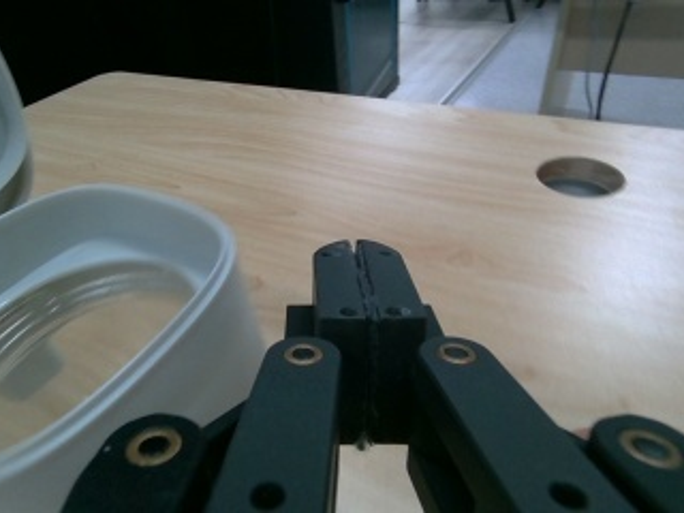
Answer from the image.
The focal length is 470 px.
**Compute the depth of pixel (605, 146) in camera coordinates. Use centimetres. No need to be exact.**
32

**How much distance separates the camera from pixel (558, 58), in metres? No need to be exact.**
1.25

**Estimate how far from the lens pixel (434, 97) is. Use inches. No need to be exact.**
78

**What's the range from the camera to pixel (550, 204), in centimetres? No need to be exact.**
28

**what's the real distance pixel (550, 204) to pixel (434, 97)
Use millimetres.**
1848

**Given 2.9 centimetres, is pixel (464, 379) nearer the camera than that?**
No.

